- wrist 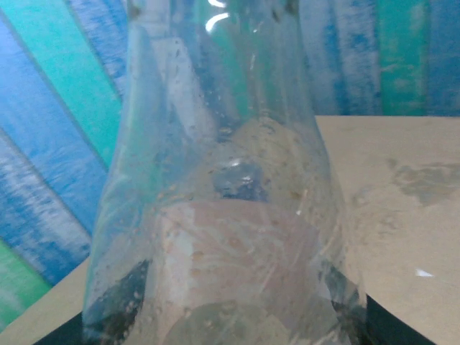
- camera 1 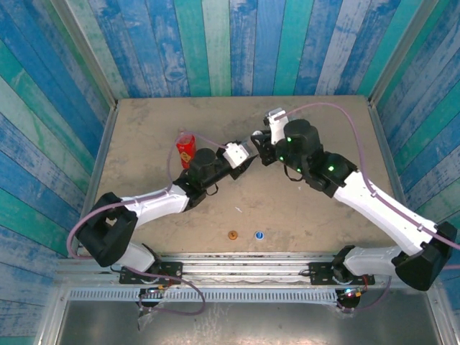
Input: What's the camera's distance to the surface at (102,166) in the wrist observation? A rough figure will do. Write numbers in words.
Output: Twenty-one inches.
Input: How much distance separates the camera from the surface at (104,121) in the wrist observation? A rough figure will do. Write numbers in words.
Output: Twenty inches.
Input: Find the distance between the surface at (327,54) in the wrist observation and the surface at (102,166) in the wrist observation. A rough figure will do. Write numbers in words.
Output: Twenty-one inches.
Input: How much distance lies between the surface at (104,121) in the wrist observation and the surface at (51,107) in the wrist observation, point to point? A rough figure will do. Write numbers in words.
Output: Three inches.
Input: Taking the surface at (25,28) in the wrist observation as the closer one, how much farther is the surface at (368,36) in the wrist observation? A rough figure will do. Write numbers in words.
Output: Six inches.
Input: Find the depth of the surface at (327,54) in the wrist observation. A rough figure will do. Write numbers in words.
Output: Twenty-five inches.
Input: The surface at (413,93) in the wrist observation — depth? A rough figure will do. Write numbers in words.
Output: Twenty-two inches.
